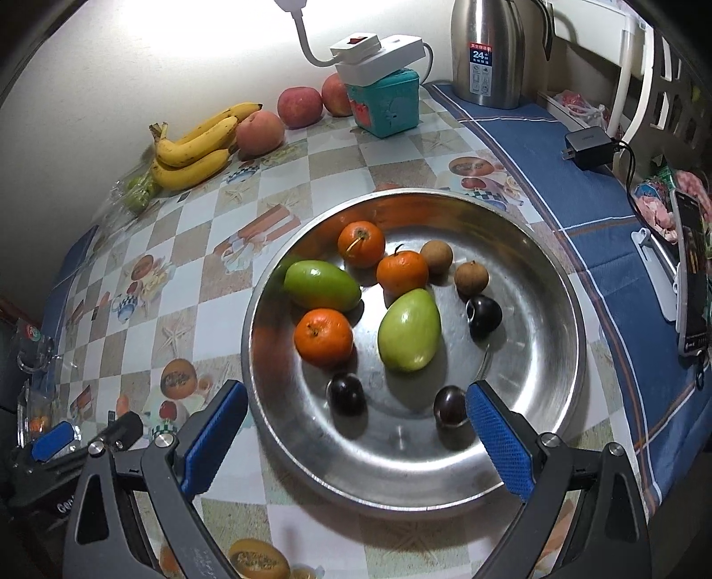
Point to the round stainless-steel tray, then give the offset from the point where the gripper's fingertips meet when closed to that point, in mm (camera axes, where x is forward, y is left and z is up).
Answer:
(552, 312), offset (29, -141, 32)

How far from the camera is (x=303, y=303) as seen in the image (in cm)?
19.6

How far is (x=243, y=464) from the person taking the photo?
0.558 ft

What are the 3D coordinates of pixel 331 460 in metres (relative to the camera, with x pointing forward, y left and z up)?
(0.151, 0.015, -0.096)

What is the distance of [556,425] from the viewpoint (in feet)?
0.38

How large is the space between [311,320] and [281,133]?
0.32 metres

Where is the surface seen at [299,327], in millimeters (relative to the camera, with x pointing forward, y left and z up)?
(176, 36, -14)

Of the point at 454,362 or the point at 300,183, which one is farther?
the point at 300,183

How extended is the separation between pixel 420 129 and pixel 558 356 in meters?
0.32

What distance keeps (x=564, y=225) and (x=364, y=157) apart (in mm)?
237

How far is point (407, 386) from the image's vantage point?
0.18 metres

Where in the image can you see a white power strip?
[378, 54]

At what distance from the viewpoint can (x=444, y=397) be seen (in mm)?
152

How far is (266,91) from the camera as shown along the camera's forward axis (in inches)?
14.02

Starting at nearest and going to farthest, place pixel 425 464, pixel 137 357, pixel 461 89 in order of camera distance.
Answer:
pixel 425 464 → pixel 137 357 → pixel 461 89

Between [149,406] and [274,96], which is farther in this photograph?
[274,96]

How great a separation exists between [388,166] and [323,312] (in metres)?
0.20

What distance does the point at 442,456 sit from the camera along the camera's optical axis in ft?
0.49

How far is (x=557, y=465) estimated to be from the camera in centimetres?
5.1
